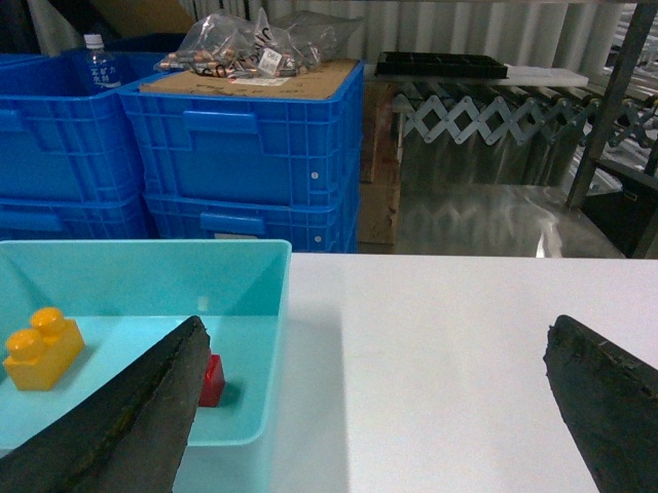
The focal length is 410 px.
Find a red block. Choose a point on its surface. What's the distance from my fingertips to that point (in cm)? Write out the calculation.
Where the fingertips would meet: at (370, 350), depth ≈ 10.1 cm
Red block: at (213, 381), depth ≈ 36.1 cm
Ahead = object depth − fingertip depth = 36.1 − 10.1 = 26.0 cm
Right of the fingertips ≈ -11.4 cm
Down from the fingertips ≈ 8.6 cm
Straight-line distance = √(ahead² + right² + down²) = √(26.0² + (-11.4)² + 8.6²) = 29.7 cm
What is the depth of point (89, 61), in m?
0.844
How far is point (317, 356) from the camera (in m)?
0.432
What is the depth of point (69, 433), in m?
0.064
